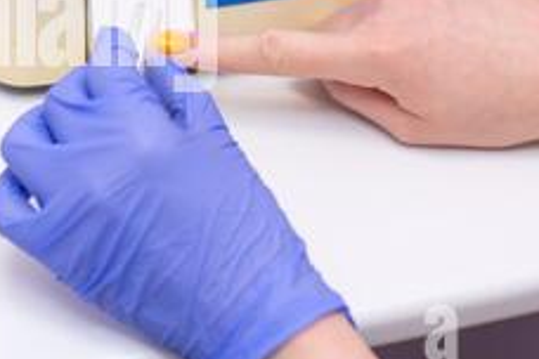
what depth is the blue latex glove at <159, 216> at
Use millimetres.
844 millimetres.
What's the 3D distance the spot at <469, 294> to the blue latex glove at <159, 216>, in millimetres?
123 millimetres.
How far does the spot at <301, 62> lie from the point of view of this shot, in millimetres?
910 millimetres.
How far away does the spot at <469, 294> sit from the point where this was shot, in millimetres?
867 millimetres.
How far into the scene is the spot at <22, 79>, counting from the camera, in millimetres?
936 millimetres.
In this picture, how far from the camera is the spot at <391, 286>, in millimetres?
868 millimetres.
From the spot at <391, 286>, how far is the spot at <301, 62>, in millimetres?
99 millimetres.
